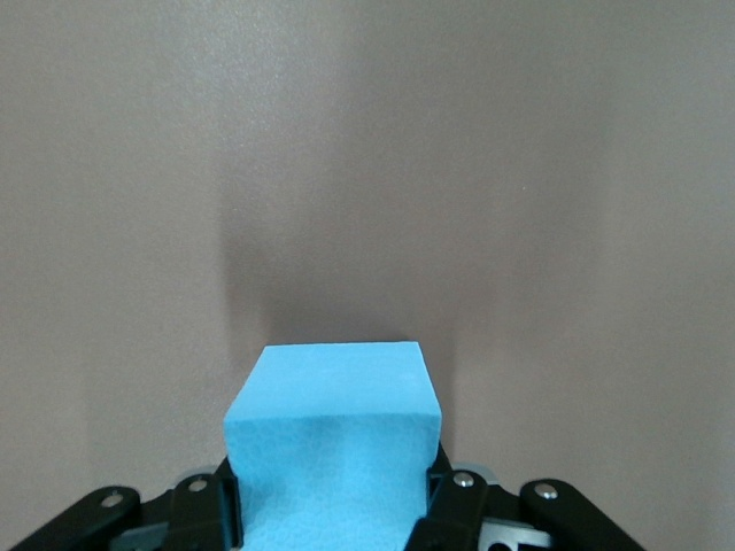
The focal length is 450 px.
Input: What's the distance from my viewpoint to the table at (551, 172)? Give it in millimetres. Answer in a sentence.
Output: From where the picture was taken, the table at (551, 172) is about 170 mm away.
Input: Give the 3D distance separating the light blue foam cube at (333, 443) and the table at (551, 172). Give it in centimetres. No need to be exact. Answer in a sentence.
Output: Between the light blue foam cube at (333, 443) and the table at (551, 172), the distance is 13 cm.
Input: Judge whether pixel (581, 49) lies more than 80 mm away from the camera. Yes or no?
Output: Yes.
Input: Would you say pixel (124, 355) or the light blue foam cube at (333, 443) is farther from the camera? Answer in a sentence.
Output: Of pixel (124, 355) and the light blue foam cube at (333, 443), the one with the larger depth is pixel (124, 355).
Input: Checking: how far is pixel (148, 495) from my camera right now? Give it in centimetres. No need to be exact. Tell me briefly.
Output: Pixel (148, 495) lies at roughly 18 cm from the camera.
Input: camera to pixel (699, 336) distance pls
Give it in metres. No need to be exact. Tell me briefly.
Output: The camera is separated from pixel (699, 336) by 0.18 m.
